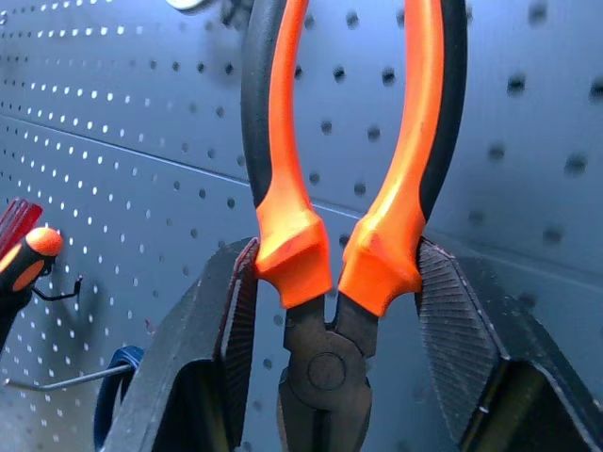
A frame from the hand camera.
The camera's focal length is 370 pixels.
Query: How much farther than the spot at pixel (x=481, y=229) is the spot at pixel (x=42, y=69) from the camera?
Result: 200 millimeters
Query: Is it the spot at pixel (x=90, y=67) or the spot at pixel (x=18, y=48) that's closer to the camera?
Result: the spot at pixel (x=90, y=67)
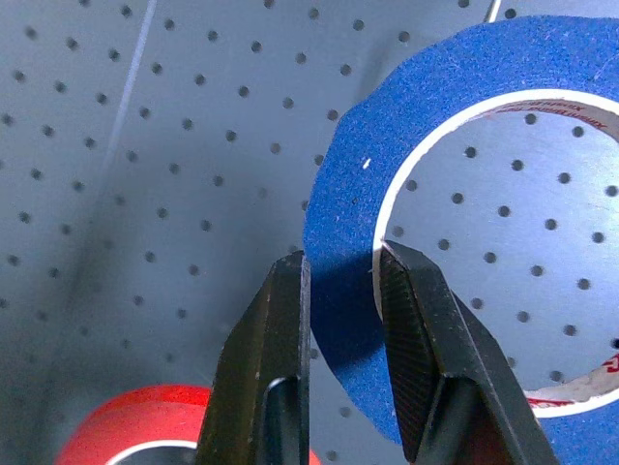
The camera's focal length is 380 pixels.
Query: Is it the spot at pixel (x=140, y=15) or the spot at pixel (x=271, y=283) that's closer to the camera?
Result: the spot at pixel (x=271, y=283)
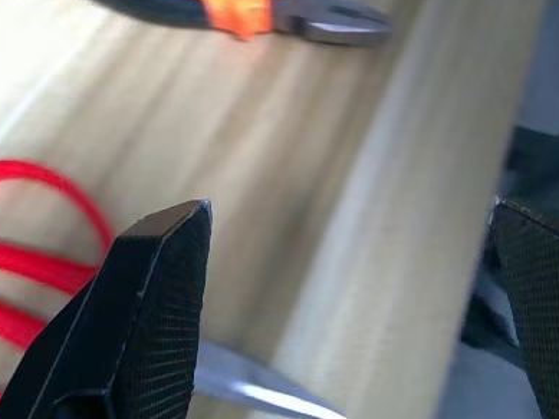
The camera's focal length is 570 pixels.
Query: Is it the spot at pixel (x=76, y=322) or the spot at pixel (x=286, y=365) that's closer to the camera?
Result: the spot at pixel (x=76, y=322)
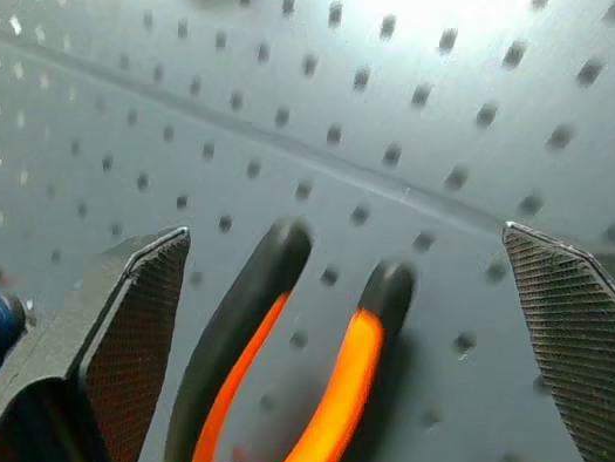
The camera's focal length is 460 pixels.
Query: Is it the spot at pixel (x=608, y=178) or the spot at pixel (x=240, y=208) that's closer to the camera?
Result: the spot at pixel (x=608, y=178)
